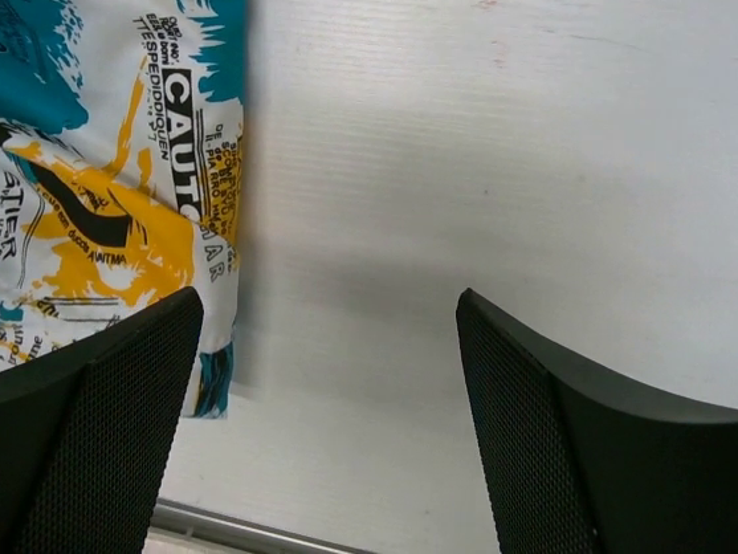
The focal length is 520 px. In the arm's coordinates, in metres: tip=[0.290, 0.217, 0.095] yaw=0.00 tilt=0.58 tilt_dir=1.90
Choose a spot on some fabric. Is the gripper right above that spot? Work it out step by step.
Fabric: pixel (85, 37)
Where the gripper would land: (376, 216)
Gap right in the picture: about -0.112 m
Gap up in the picture: about 0.073 m
Picture right, in the arm's axes = (cos(yaw), sin(yaw)) = (cos(0.00), sin(0.00)) = (1.000, 0.000)
Picture up, in the arm's axes = (-sin(yaw), cos(yaw)) = (0.000, 1.000)
Move = gap right * picture right + gap up * picture up = -0.112 * (1.000, 0.000) + 0.073 * (0.000, 1.000) = (-0.112, 0.073) m
Goal = tip + move = (0.290, 0.217) + (-0.112, 0.073) = (0.178, 0.290) m
Distance to move = sqrt((-0.112)^2 + 0.073^2) = 0.134 m
Lined up (within 0.02 m)? 0.134 >= 0.02, so no
